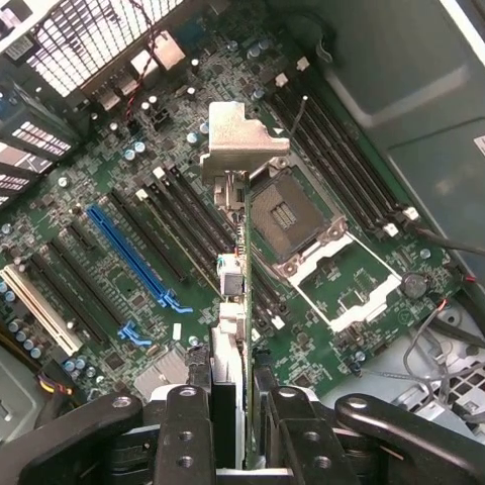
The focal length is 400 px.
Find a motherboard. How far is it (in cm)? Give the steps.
Location: (108, 275)
Endpoints: (65, 368), (356, 126)
Size in the image = √((356 − 65)² + (368 − 126)²) = 378 px
Physical size ≈ 30.5 cm
Distance = focal length × physical size ÷ size in the image = 400 × 30.5 ÷ 378 = 32.3 cm
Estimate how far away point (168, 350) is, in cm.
32.6
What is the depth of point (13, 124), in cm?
21.2
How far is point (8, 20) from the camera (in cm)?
16.1
